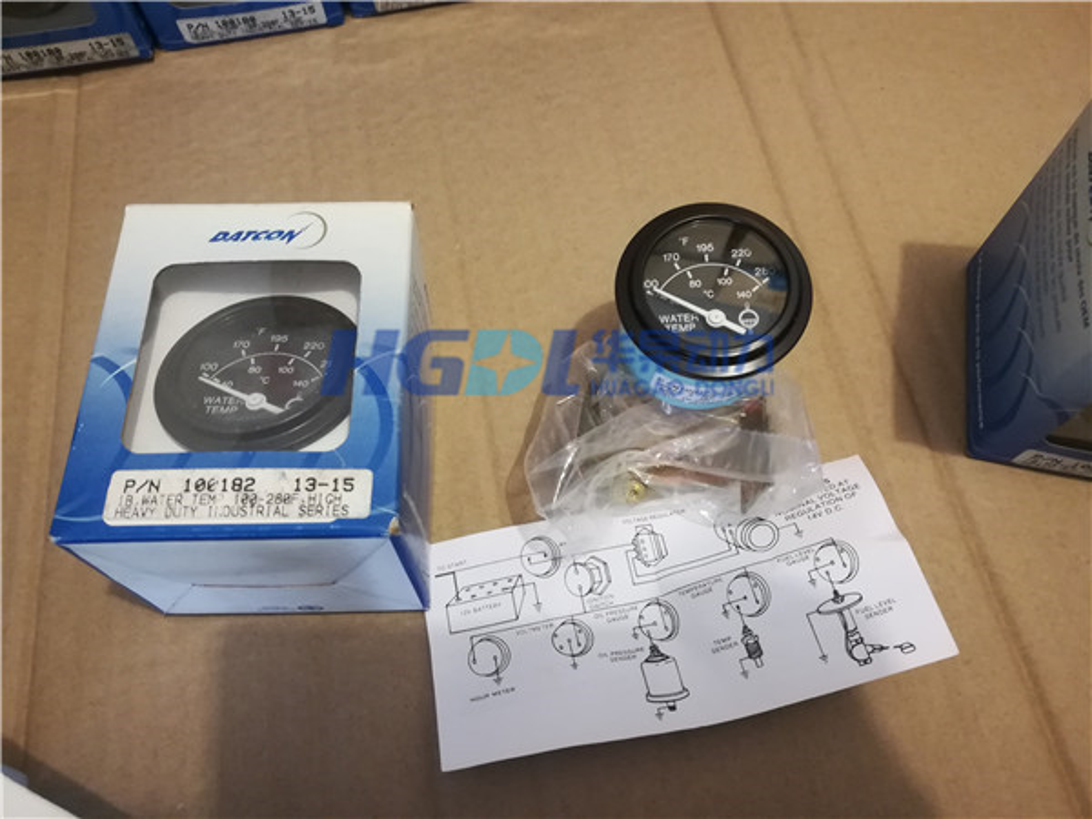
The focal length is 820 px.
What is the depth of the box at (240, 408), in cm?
25.2
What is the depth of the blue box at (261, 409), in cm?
25.2
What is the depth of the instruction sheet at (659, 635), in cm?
26.2
